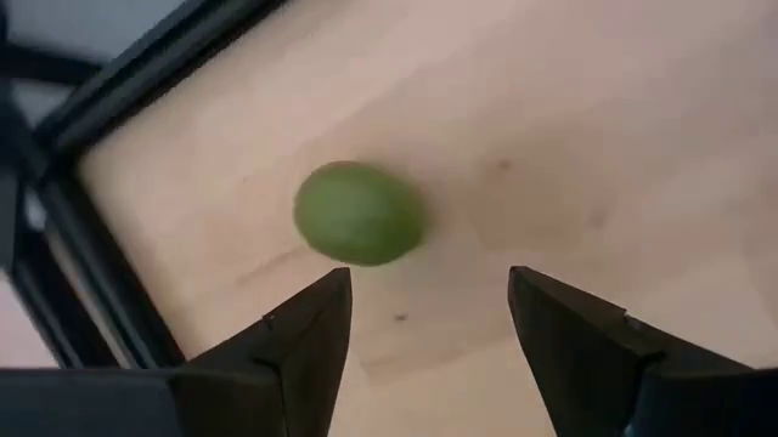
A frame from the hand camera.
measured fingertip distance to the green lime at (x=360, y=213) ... 2.5 inches
